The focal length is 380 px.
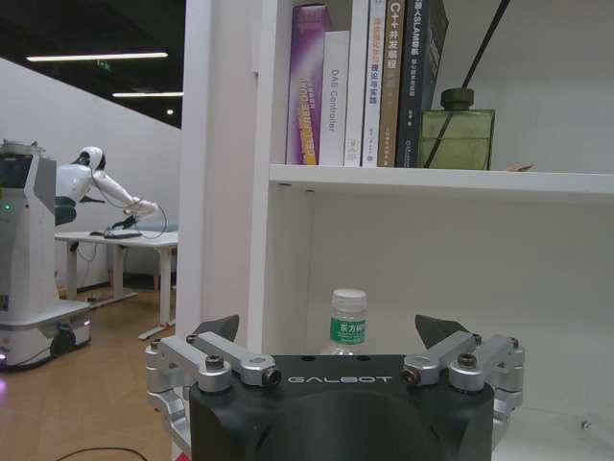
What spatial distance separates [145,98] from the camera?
5.588m

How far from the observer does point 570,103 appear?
0.559 metres

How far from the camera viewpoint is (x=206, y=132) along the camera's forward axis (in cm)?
69.4

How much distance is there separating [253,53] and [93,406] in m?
1.942

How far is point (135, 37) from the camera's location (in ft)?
18.045

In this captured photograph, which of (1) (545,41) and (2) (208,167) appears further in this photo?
(2) (208,167)

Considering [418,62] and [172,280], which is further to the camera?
[172,280]

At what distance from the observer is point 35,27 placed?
509.9 cm

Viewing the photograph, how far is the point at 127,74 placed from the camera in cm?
577.7

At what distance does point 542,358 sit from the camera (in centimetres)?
58.5

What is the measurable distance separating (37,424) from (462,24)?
2203 mm

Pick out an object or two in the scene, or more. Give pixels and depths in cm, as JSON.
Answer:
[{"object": "bottle", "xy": [347, 309], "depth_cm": 42.9}]

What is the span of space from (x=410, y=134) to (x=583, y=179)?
0.176m

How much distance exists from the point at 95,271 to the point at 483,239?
13.539ft

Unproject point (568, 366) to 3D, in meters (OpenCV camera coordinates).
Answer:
(0.403, 0.204, 0.578)

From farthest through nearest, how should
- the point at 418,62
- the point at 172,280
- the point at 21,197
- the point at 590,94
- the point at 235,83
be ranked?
the point at 172,280 → the point at 21,197 → the point at 235,83 → the point at 590,94 → the point at 418,62

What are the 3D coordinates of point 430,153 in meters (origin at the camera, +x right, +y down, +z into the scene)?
(0.159, -0.106, 0.491)

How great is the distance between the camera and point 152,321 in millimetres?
3155
